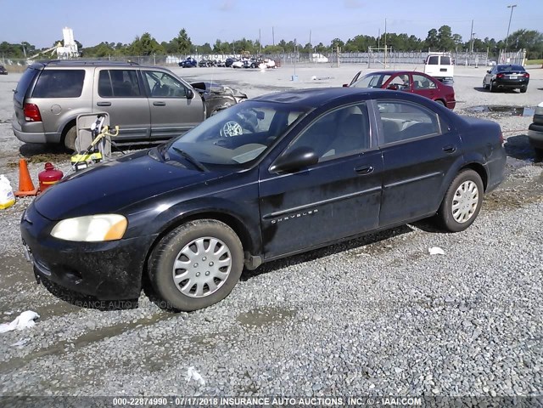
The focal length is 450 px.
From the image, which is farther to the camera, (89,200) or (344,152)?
(344,152)

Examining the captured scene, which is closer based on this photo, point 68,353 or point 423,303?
point 68,353

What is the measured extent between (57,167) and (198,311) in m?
5.85

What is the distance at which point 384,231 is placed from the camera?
5.09m

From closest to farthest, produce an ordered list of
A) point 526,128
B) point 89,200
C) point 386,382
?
point 386,382, point 89,200, point 526,128

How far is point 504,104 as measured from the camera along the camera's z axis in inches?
694

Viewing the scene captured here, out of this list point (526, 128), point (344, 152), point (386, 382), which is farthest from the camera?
point (526, 128)

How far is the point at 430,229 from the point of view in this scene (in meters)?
5.11

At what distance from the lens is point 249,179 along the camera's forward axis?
3.56 metres

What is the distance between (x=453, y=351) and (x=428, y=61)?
2614cm

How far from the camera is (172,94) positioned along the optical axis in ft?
31.0

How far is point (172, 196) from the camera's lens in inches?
131

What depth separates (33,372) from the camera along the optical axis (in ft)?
9.24

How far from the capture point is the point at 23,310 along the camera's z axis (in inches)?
139

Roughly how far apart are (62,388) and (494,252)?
13.2 ft

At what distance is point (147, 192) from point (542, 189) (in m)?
6.04

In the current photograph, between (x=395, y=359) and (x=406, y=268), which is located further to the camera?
(x=406, y=268)

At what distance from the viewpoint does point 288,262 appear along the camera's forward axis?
14.2ft

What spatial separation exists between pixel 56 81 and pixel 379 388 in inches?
320

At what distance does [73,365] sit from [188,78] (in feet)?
110

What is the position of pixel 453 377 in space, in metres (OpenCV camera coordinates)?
(1.11, 1.06, 2.74)

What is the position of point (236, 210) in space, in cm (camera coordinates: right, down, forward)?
(-27, 5, 350)

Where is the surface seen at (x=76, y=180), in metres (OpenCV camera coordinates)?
(-1.66, -0.20, 3.82)
